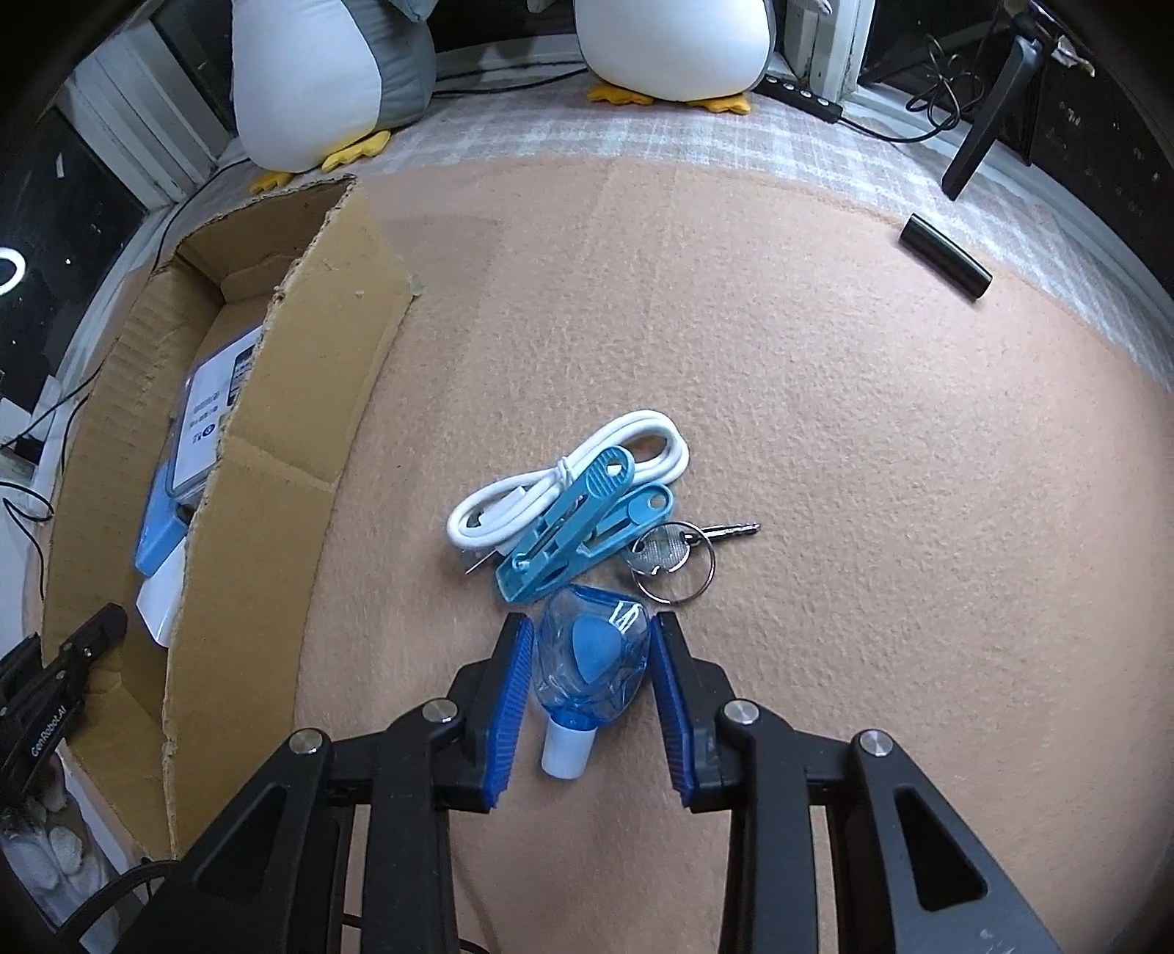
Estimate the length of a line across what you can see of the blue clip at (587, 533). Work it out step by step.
Physical size: about 4.5 cm
Edges: (523, 602), (630, 489)
Apparent size = sqrt((630 - 523)^2 + (602 - 489)^2) = 156 px
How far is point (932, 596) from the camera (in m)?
0.121
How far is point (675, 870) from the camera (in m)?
0.110
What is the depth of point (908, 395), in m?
0.138
